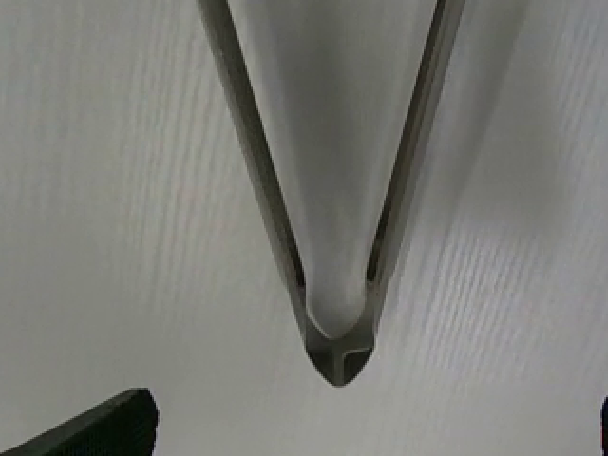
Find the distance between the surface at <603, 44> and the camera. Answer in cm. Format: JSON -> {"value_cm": 18.7}
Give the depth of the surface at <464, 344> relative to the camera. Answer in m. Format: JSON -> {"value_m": 0.219}
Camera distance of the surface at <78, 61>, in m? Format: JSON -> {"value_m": 0.205}
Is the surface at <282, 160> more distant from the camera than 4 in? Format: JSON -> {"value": true}
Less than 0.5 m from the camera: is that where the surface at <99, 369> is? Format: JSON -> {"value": true}
